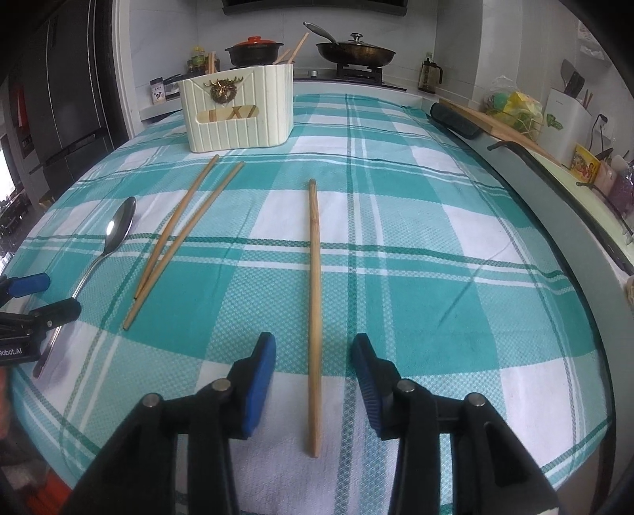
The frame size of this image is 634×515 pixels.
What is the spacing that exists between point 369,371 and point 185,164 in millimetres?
342

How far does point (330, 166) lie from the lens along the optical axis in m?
0.27

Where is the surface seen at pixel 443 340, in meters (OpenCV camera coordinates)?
(0.078, 0.039, 0.126)

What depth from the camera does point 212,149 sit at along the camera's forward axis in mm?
310

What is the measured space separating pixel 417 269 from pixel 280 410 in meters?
0.13

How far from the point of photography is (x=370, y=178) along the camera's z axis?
24.8cm

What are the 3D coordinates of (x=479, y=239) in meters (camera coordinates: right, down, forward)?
(0.156, -0.032, 0.188)

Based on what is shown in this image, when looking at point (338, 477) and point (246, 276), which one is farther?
point (246, 276)

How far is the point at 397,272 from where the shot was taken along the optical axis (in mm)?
161

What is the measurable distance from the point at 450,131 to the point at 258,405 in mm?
664

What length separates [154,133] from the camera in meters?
0.46

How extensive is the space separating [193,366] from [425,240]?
0.19 metres

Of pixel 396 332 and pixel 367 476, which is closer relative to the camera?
pixel 367 476

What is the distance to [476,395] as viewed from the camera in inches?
2.45

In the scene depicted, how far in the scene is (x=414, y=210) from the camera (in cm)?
21.2

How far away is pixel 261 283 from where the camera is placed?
0.15 m

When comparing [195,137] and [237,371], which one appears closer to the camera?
[237,371]

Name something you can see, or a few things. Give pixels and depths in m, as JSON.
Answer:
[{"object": "single wooden chopstick", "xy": [313, 309], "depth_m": 0.140}, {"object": "checked tablecloth", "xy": [436, 277], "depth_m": 0.158}, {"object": "cream utensil holder", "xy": [237, 115], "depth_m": 0.272}]
